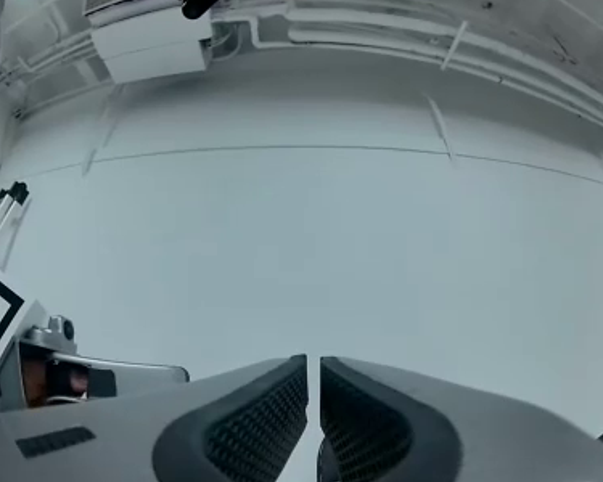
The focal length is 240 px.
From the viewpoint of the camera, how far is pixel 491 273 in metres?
1.064

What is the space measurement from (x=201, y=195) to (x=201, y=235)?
0.241 m

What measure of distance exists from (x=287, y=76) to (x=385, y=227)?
1.376m

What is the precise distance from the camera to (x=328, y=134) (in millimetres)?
1402

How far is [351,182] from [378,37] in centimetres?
98.4

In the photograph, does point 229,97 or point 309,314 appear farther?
point 229,97

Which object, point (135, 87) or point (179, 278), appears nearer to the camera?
point (179, 278)

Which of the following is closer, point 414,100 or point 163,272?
point 163,272

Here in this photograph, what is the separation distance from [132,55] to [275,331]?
204.9 centimetres

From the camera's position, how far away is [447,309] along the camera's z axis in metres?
1.006

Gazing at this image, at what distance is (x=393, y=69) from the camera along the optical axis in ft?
5.495

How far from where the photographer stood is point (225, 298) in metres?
1.037

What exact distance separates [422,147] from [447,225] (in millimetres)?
553

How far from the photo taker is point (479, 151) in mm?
1369

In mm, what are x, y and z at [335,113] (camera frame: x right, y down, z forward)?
(219, -841, 1468)

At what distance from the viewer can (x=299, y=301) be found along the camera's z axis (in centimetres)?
102.9

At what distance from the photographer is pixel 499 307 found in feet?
3.264

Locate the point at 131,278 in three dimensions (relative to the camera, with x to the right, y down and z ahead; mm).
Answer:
(-850, 191, 1067)

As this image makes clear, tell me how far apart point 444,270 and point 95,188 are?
6.888 ft

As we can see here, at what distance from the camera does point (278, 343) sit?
0.961m

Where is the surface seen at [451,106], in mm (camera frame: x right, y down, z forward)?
(1143, -1030, 1531)
